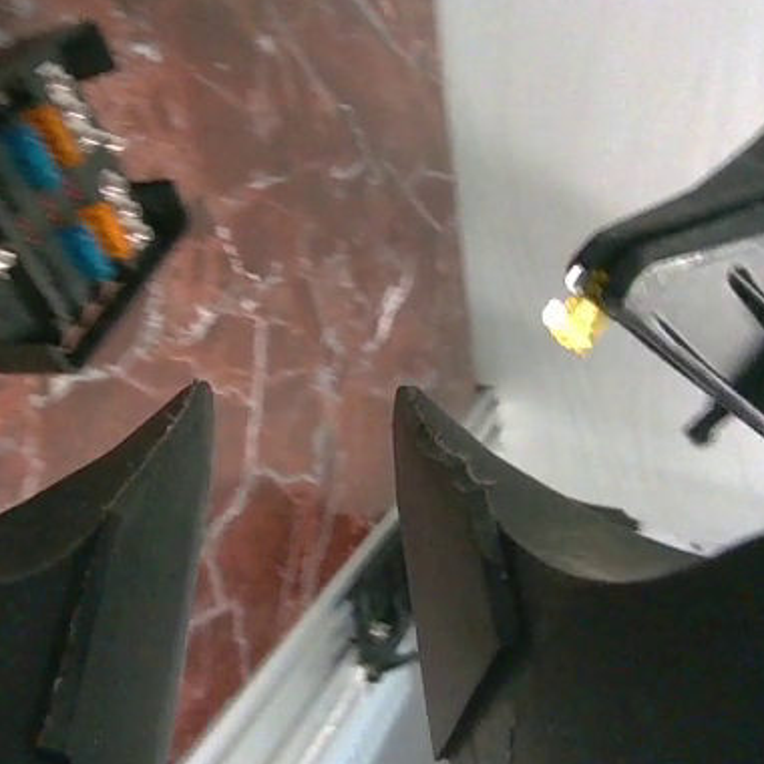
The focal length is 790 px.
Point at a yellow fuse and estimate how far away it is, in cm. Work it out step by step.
Location: (47, 121)
Edges: (37, 107), (77, 163)
Apparent span = √((77 - 37)² + (163 - 107)²) = 69 px
Physical span ≈ 2.0 cm
Distance from the camera = focal length · physical span / apparent span = 790 · 2.0 / 69 = 22.9 cm
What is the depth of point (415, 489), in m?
0.12
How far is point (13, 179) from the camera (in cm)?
23.0
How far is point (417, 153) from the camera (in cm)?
64.5
